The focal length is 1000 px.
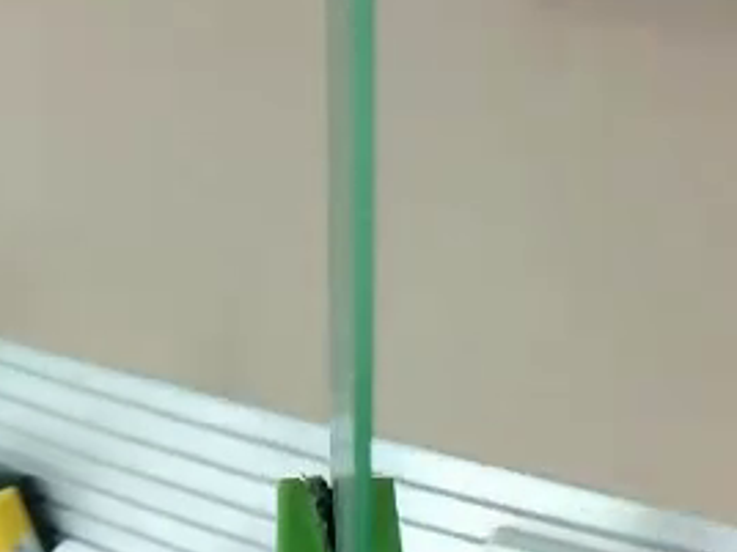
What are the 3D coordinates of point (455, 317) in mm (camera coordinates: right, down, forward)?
(32, 15, 362)

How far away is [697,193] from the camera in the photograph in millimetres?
308

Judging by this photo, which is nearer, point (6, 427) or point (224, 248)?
point (224, 248)

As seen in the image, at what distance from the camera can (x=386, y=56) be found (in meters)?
0.333

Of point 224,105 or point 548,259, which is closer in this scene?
point 548,259

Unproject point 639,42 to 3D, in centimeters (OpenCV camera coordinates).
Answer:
(8.5, -7.3, 29.8)

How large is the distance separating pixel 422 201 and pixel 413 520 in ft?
0.998

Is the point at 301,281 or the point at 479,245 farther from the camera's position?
the point at 301,281

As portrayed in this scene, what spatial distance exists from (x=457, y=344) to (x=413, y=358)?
1.9 cm

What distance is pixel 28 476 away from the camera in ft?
2.454

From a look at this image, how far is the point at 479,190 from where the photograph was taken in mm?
339

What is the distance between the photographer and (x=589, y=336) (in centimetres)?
34.4

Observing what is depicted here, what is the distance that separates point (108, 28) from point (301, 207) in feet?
0.347

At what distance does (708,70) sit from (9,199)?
305mm

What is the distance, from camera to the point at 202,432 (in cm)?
64.7

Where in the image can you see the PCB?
[350, 111]

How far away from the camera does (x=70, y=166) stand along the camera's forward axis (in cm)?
40.9

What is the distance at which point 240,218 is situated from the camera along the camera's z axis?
0.384 metres
